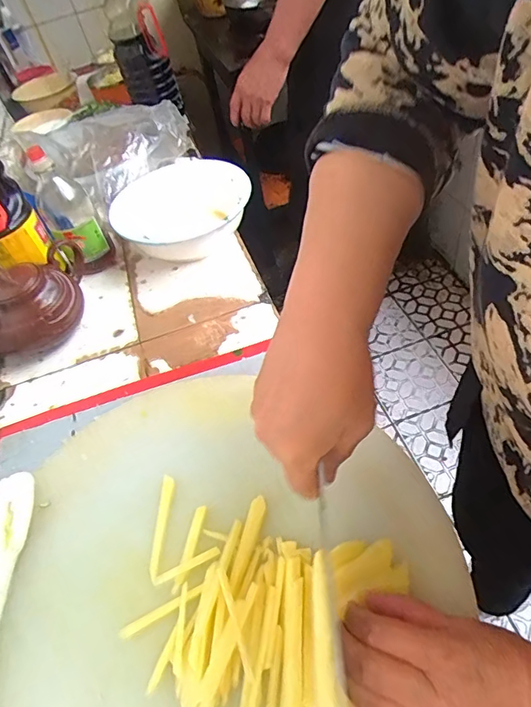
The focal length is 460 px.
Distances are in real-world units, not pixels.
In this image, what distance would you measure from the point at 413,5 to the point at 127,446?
416 mm

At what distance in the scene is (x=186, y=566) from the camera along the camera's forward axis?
1.223ft

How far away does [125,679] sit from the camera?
337mm

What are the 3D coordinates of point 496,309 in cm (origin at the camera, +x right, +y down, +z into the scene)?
(12.2, -2.4, 24.2)

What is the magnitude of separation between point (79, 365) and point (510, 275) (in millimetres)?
530

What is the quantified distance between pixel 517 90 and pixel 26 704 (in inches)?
19.70

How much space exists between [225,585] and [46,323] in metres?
0.402

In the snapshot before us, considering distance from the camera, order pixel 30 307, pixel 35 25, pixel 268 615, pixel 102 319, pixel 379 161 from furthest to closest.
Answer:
pixel 35 25 > pixel 102 319 > pixel 30 307 > pixel 268 615 > pixel 379 161

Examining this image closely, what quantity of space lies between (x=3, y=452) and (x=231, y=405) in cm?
26.9

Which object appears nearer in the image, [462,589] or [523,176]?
[523,176]

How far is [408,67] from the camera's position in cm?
27.8

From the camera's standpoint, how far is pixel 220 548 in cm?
38.2

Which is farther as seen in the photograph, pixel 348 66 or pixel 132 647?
pixel 132 647

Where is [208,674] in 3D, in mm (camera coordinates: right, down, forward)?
(-39, 223, 317)

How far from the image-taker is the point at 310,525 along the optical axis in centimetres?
38.7

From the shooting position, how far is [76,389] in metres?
0.569

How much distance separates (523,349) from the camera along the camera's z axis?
22.5cm

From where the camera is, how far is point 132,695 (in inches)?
12.98

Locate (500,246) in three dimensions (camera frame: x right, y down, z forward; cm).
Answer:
(11.8, -5.3, 22.8)

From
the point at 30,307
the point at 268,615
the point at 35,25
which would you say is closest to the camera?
the point at 268,615

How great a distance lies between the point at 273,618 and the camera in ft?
1.109

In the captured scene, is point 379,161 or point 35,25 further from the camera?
point 35,25

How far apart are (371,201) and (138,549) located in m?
0.338
